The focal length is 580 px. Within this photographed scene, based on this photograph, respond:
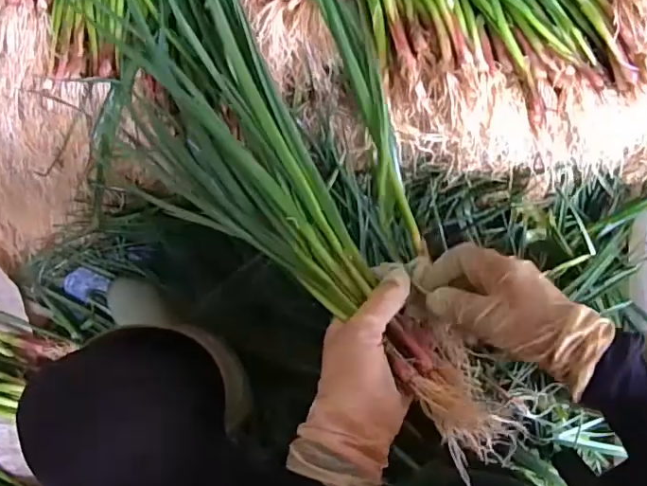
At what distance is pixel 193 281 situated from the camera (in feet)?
2.175

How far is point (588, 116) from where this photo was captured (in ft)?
1.617

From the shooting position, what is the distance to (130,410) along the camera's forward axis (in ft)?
1.246

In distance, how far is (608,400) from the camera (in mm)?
344

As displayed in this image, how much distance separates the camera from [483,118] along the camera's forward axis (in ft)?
1.588

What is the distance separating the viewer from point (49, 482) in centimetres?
32.3

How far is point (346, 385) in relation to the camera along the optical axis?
38.0cm

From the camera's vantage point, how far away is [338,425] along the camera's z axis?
36.6 centimetres

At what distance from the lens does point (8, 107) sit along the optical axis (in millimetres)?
507
